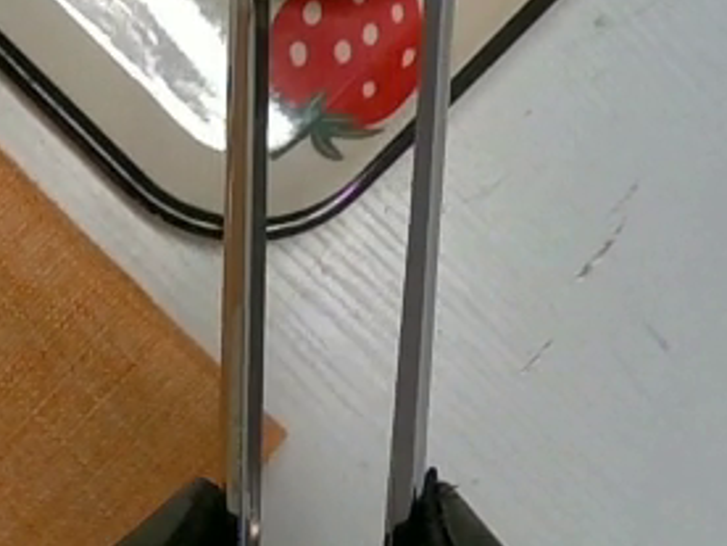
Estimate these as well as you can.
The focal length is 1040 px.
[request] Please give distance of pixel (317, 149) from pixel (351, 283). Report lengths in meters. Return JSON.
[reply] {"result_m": 0.040}
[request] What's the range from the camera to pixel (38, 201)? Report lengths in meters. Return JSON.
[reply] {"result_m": 0.276}
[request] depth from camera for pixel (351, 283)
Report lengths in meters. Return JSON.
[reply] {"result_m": 0.305}
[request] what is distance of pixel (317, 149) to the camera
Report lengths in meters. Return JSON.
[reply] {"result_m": 0.298}
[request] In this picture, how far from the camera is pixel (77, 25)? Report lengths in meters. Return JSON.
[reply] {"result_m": 0.291}
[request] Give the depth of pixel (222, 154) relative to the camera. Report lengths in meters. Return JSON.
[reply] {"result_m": 0.297}
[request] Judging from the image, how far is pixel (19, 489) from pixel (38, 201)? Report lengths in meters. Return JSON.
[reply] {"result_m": 0.078}
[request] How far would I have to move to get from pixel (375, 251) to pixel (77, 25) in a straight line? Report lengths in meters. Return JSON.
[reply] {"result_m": 0.103}
